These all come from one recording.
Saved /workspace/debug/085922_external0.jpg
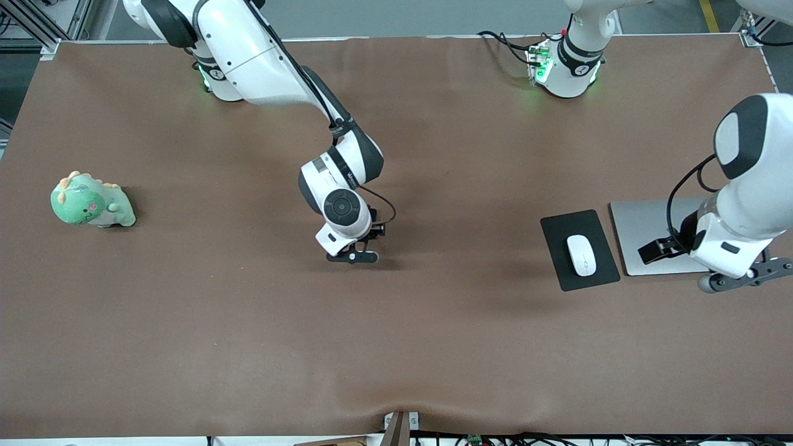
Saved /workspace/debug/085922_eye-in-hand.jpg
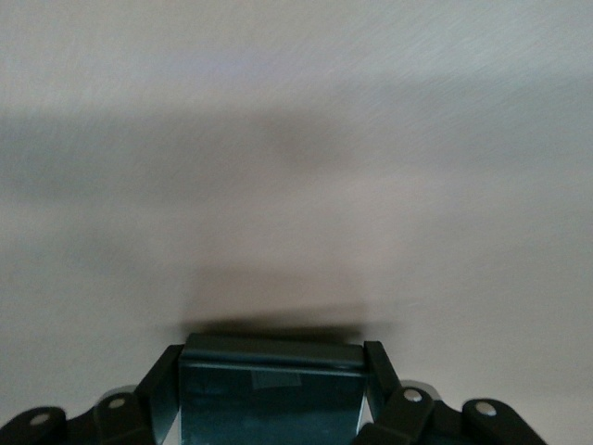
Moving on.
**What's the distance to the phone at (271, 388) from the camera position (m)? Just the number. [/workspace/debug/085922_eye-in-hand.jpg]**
0.127

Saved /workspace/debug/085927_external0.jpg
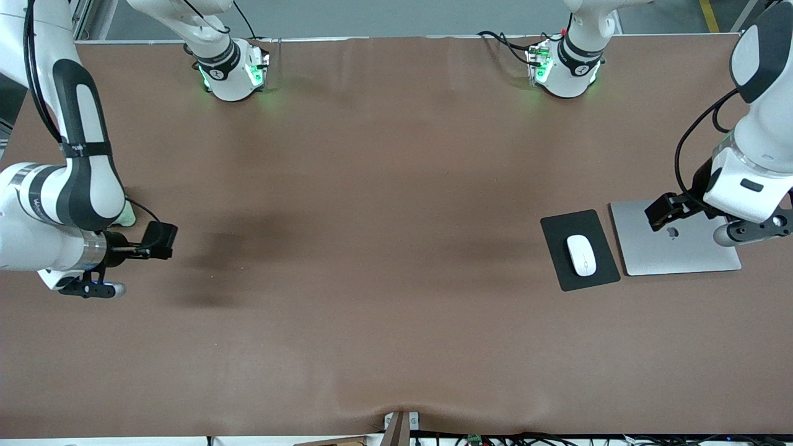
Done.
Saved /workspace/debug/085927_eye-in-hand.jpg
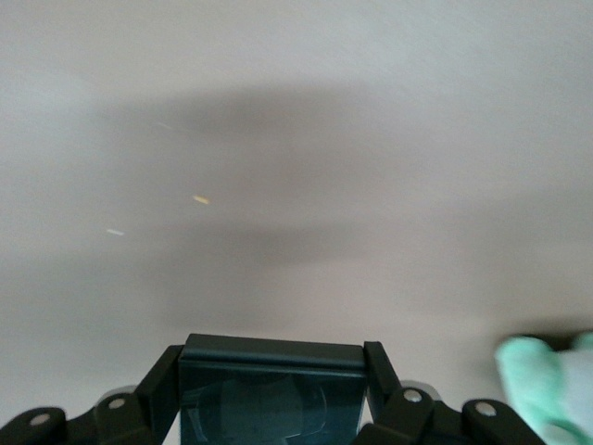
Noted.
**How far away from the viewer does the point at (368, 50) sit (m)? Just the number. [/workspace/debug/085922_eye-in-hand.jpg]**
0.118

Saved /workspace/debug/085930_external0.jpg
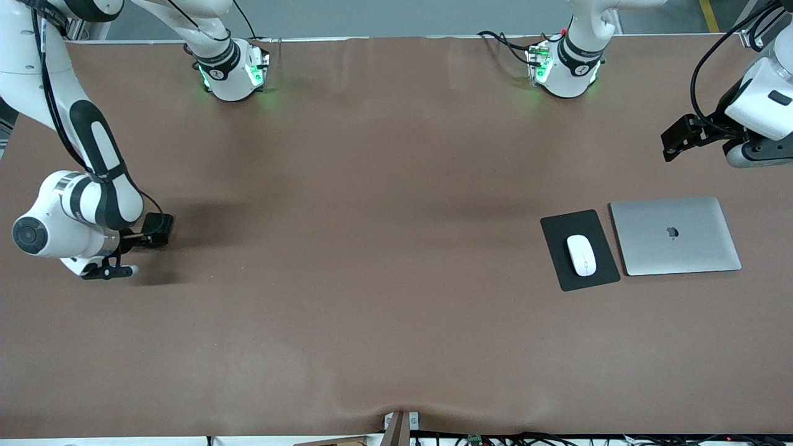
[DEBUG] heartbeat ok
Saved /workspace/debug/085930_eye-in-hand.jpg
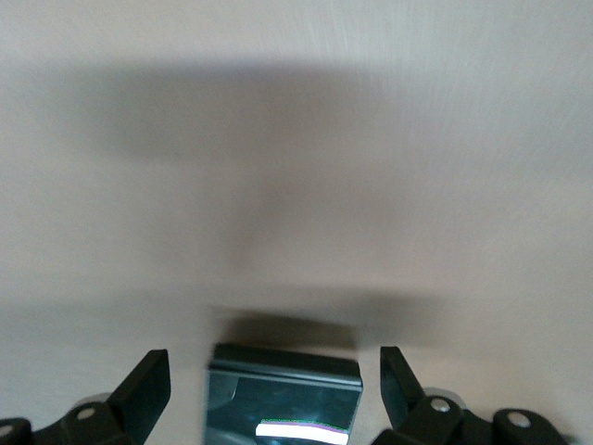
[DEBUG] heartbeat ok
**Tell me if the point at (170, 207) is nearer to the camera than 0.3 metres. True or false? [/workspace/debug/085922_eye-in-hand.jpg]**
true

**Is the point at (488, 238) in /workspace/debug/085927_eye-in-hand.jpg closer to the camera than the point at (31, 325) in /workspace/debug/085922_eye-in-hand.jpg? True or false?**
false

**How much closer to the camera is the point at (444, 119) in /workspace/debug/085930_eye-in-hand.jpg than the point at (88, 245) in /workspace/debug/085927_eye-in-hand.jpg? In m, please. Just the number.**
0.181

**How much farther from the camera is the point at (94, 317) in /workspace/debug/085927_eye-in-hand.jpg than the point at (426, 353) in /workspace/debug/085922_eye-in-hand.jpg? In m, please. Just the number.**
0.182

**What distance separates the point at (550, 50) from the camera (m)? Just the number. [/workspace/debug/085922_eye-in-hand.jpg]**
0.120

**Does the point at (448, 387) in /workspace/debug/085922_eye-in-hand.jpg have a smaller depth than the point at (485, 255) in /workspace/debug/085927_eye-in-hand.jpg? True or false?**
true

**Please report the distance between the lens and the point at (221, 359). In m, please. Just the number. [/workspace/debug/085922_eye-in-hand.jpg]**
0.126

